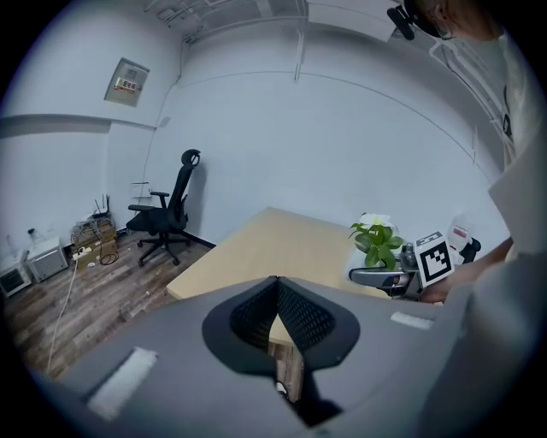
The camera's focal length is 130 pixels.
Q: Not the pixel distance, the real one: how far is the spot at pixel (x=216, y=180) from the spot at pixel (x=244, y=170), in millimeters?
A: Straight line: 346 mm.
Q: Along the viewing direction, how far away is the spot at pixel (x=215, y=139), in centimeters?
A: Close to 114.7 cm.
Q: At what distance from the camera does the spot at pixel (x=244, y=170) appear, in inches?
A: It's 46.3 in away.
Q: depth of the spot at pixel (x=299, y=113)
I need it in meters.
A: Roughly 0.932 m from the viewpoint.
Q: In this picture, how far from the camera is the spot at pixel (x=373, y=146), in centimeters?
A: 86.1 cm from the camera.
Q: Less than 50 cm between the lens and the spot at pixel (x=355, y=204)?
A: No.
